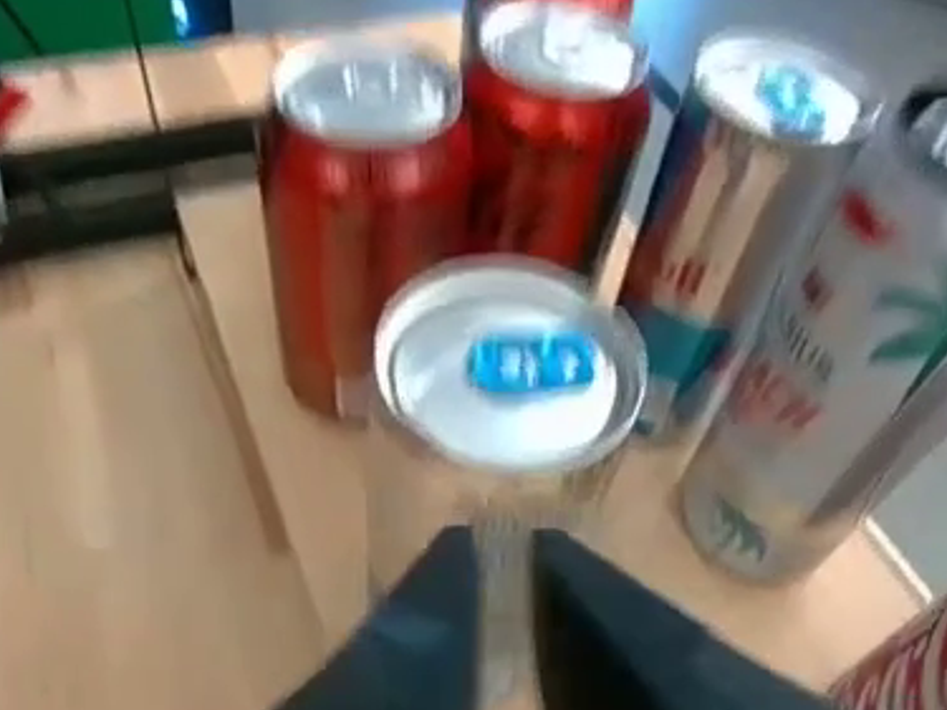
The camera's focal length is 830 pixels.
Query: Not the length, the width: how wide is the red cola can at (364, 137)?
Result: 59 mm.
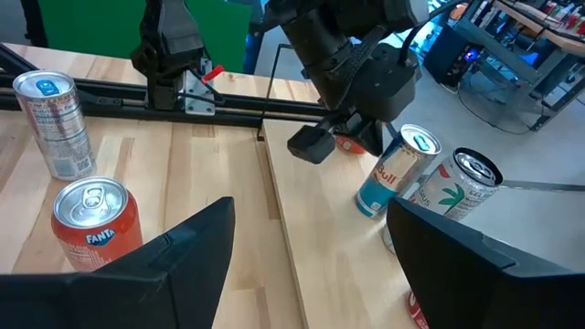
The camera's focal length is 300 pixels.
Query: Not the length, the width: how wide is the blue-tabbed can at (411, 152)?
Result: 51 mm.
